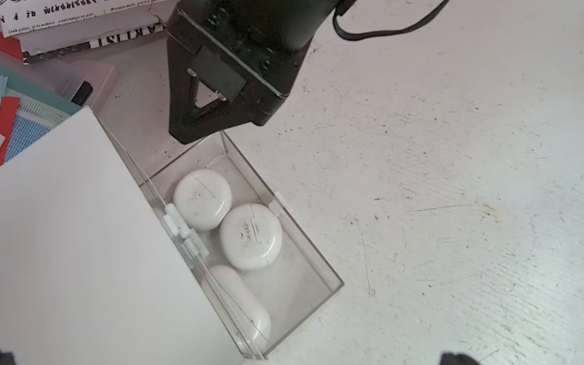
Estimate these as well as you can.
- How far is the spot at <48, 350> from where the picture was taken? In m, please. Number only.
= 0.175
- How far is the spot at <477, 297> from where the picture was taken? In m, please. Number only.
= 0.323
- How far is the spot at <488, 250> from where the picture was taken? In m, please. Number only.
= 0.335
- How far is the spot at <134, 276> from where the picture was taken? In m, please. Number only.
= 0.186
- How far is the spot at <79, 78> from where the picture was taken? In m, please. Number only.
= 0.363
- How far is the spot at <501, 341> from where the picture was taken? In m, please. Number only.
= 0.313
